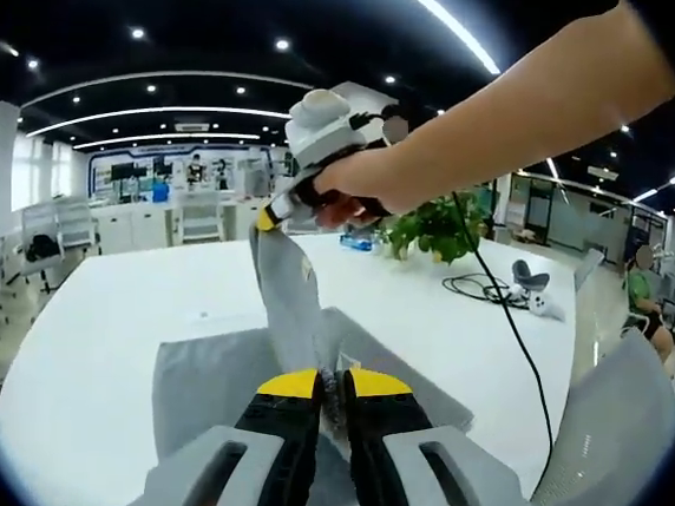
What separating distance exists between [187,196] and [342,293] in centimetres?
238.5

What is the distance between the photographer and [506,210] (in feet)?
17.69

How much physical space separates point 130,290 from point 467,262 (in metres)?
1.24

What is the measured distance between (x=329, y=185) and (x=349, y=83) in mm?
3777

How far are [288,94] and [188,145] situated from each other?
3.02m

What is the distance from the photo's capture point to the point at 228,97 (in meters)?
3.90

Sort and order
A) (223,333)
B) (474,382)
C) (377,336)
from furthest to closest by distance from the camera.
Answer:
(377,336) > (223,333) > (474,382)

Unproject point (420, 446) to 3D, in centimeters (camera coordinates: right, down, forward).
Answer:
(2.3, 5.5, 5.3)

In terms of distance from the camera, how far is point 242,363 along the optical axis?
33.9 centimetres

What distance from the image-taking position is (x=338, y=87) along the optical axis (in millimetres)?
3229

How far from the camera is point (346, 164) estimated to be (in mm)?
219

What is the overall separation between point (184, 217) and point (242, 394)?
8.252 ft

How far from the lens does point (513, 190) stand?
17.101 ft

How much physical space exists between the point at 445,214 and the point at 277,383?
0.77 m

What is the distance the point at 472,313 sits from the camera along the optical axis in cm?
55.8

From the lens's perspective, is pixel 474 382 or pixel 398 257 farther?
pixel 398 257

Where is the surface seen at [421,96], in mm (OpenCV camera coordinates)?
(1415, -2679, 3479)

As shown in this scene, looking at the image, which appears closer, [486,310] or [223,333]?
[223,333]

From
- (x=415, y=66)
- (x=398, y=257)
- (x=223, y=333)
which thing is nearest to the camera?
(x=223, y=333)

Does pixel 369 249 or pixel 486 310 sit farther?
pixel 369 249

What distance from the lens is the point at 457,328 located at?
1.591ft

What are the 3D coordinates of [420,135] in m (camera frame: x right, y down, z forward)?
(0.061, -0.088, 0.164)

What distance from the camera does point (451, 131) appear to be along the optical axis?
14.4 cm
